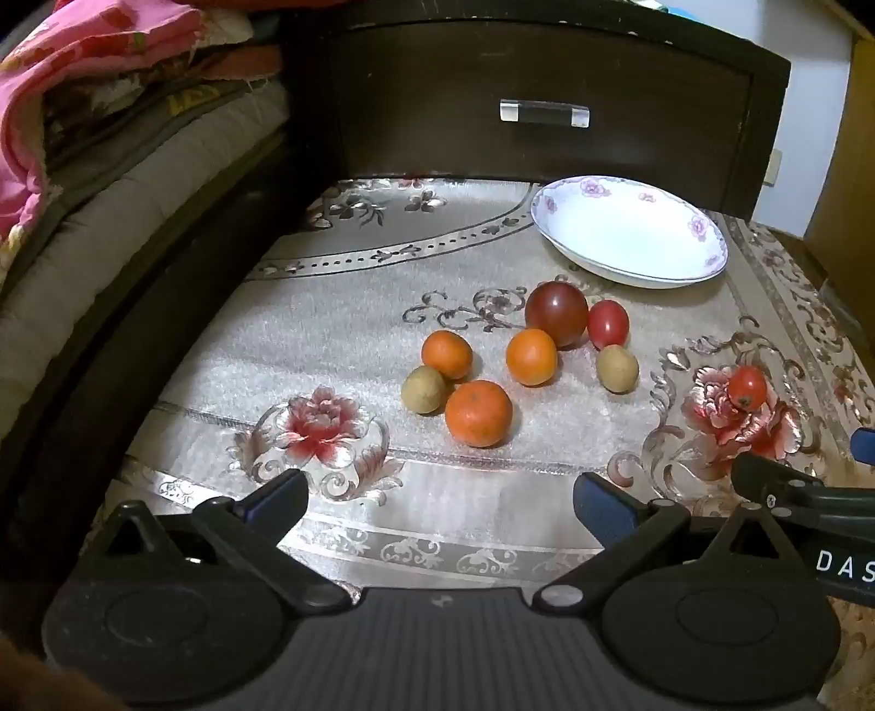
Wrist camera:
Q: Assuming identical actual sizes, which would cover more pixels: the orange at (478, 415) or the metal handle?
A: The orange
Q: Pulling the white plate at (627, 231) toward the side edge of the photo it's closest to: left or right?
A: Right
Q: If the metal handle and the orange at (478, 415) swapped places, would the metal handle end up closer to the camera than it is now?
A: Yes
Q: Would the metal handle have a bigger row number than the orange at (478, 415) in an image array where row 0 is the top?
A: No
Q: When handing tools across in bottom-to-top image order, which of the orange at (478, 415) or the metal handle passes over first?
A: The orange
